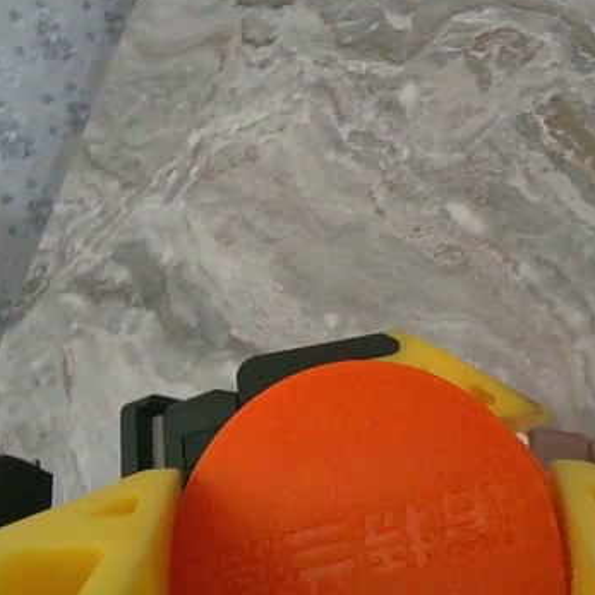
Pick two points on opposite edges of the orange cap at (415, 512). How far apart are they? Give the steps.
Physical size ~ 4.6 cm
Opposite edges: (177, 512), (554, 512)
Size in the image = 554 - 177 = 377 px
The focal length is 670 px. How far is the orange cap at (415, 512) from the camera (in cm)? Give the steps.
Distance = focal length * physical size / size in the image = 670 * 4.6 / 377 = 8.2 cm
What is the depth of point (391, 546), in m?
0.08
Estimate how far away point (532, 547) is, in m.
0.08
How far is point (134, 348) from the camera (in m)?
0.54
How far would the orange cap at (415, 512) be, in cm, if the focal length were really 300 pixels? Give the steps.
Distance = focal length * physical size / size in the image = 300 * 4.6 / 377 = 3.7 cm
